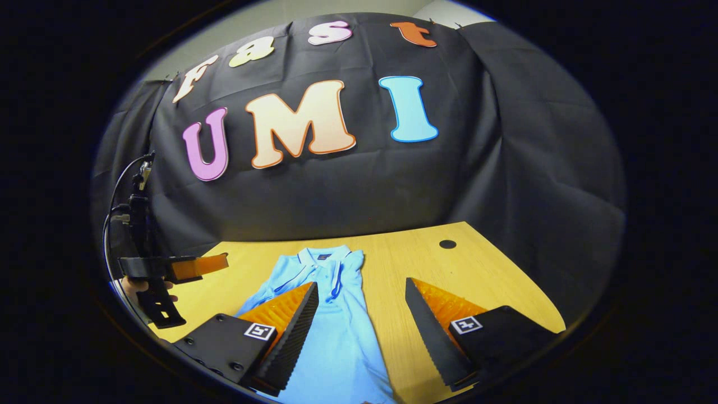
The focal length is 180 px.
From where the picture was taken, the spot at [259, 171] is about 20.9 inches away.
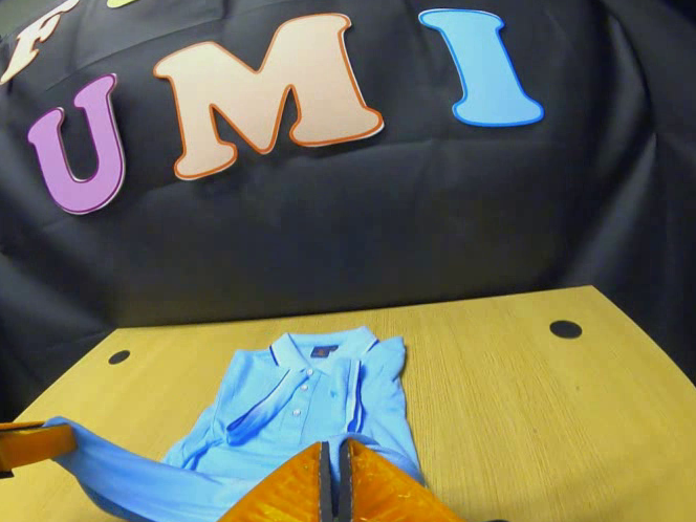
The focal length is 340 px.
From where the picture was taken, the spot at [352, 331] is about 20.8 inches away.
